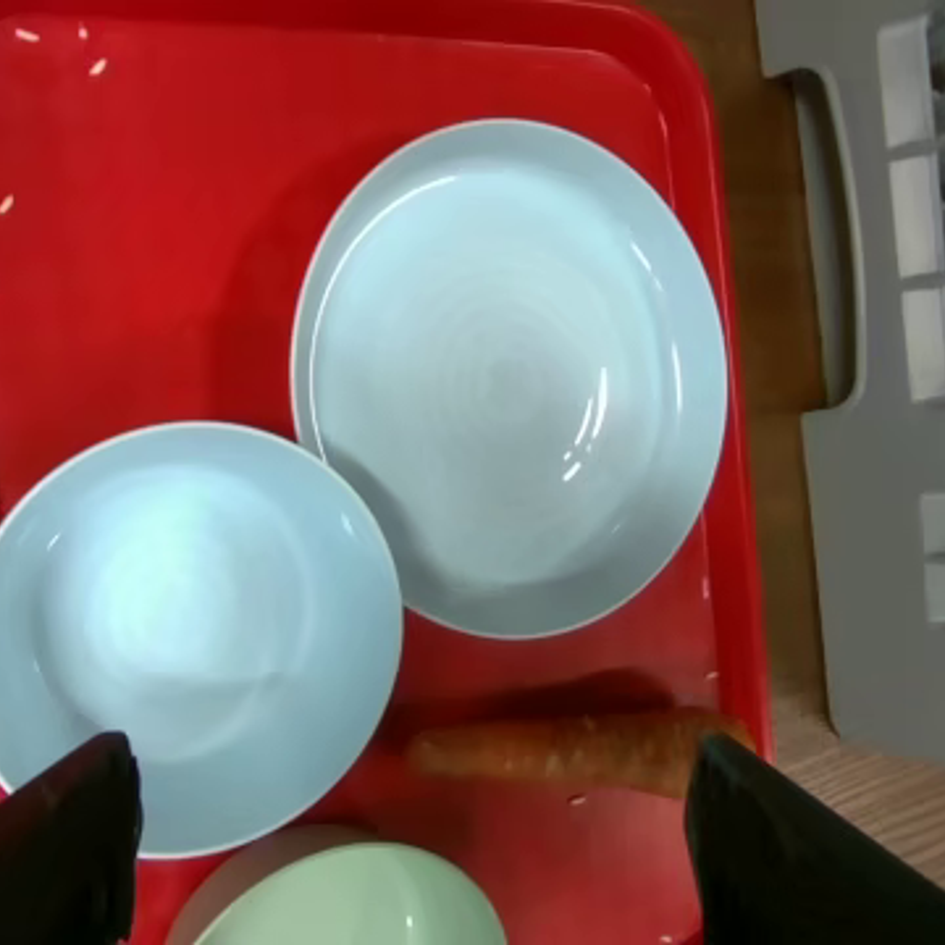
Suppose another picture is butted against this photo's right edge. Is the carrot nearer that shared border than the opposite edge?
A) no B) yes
B

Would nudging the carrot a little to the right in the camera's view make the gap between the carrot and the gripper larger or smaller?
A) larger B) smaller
A

